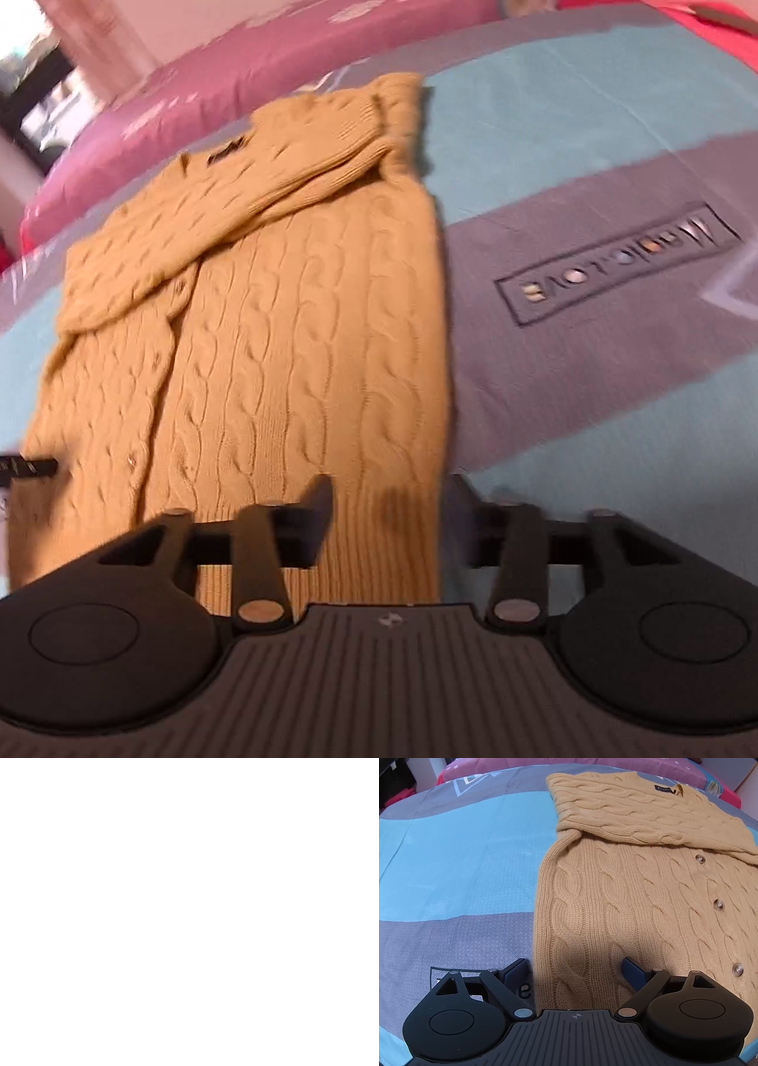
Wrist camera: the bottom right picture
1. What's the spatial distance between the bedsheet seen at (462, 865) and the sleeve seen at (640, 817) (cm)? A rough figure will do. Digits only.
28
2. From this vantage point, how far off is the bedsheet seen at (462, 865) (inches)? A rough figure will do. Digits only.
8
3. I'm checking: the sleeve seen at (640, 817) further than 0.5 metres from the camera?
no
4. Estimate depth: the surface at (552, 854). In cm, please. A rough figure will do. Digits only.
20
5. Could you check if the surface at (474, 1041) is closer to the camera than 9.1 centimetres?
yes
